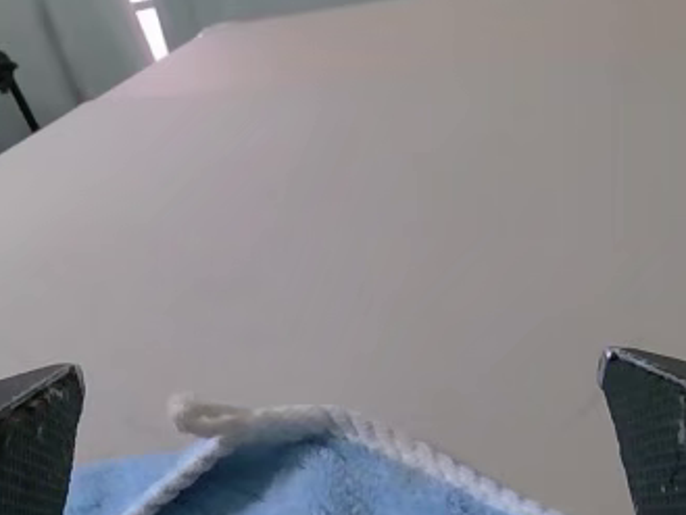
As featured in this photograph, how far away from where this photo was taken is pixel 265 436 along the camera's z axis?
25.0 centimetres

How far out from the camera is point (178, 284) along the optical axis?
41.4 cm

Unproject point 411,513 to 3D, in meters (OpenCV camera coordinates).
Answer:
(0.019, 0.069, 0.216)

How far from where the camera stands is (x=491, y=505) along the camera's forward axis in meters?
0.211

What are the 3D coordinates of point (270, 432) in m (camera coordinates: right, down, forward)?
(-0.022, 0.054, 0.250)

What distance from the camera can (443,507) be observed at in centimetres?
21.6

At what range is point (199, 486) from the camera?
243 mm

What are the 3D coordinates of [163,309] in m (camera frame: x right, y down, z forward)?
(-0.087, 0.026, 0.395)

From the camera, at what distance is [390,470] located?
23.2cm

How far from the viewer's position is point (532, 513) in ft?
0.671

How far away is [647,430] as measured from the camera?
9.4 cm

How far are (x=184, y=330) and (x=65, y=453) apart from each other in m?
0.278

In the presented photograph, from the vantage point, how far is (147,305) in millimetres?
405
